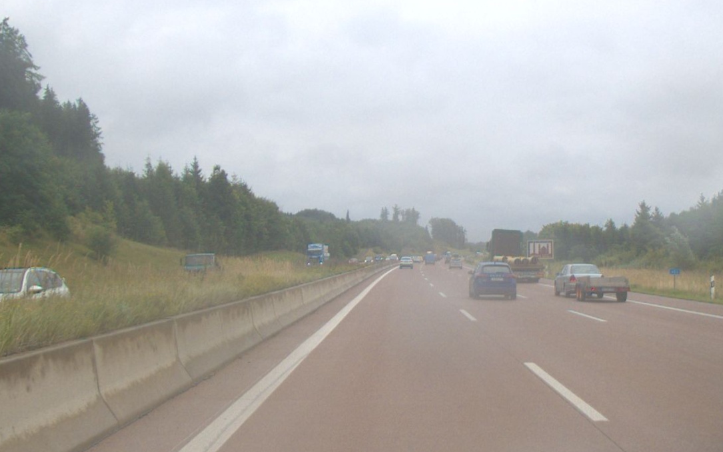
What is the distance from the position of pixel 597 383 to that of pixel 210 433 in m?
5.83

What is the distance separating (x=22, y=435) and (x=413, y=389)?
6.27 meters

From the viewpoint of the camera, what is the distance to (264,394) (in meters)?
12.6

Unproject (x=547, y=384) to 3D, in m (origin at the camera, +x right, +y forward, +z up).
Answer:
(2.39, 13.66, -1.94)

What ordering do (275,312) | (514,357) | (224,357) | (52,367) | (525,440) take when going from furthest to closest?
(275,312)
(514,357)
(224,357)
(525,440)
(52,367)

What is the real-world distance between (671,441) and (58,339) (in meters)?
5.35

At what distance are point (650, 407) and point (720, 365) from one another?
5.21 meters

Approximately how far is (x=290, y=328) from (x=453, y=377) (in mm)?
10639

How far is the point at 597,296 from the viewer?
4041cm

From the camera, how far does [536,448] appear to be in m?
8.91

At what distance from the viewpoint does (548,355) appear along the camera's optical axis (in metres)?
17.9

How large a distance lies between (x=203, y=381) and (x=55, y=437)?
5447mm

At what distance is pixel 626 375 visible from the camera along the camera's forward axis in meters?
14.6

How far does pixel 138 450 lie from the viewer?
8.89 m

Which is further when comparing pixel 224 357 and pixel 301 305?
pixel 301 305

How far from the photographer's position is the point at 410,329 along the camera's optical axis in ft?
80.9

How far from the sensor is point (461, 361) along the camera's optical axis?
16813mm

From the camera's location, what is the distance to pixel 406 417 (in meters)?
10.7

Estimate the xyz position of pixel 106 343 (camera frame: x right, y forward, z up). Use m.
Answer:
(-2.39, 10.24, -1.05)

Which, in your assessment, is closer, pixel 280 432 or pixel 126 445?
pixel 126 445

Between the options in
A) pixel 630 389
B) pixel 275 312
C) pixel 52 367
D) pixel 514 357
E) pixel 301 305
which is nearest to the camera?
pixel 52 367

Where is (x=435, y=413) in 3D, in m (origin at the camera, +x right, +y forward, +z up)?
(0.77, 11.03, -1.84)

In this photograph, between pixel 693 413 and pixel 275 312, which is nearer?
pixel 693 413
